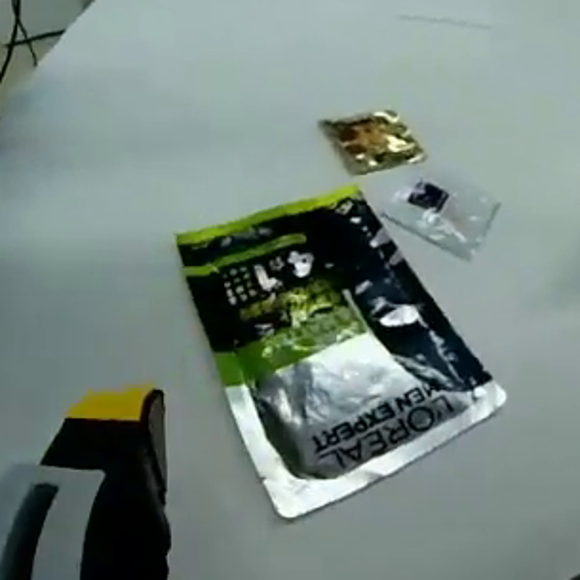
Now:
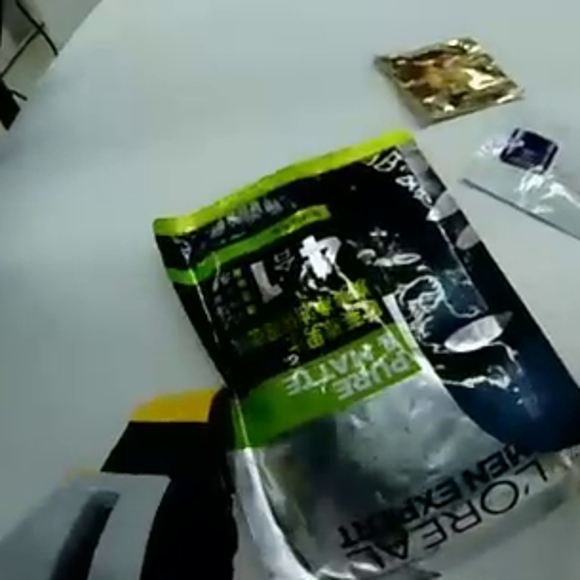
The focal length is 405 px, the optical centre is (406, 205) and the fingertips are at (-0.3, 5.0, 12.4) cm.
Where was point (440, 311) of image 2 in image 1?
[379, 301]
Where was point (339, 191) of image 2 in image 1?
[312, 224]
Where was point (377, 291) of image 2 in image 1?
[338, 287]
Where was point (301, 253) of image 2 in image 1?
[288, 261]
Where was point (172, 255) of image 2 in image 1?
[190, 257]
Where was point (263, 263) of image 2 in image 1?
[262, 265]
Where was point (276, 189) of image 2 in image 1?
[268, 220]
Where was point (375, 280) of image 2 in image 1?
[336, 280]
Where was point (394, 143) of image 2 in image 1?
[348, 195]
